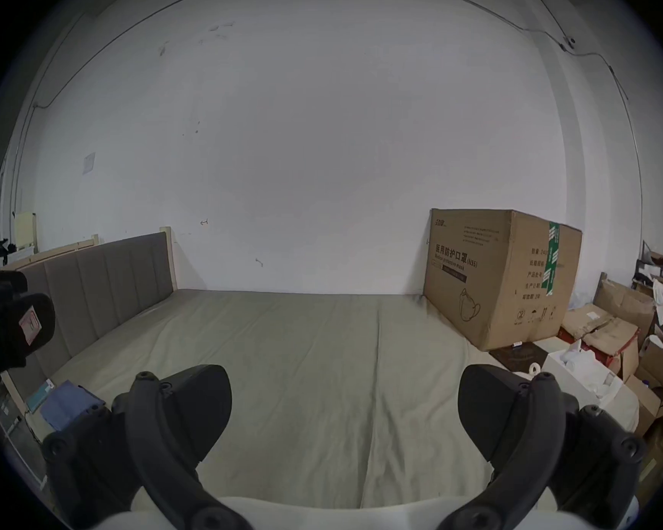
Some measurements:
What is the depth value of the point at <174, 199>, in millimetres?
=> Approx. 1040 millimeters
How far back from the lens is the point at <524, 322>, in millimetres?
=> Approx. 573 millimeters
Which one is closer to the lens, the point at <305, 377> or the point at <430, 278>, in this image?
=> The point at <305, 377>
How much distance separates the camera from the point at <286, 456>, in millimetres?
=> Approx. 294 millimeters
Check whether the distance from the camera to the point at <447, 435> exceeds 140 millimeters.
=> Yes
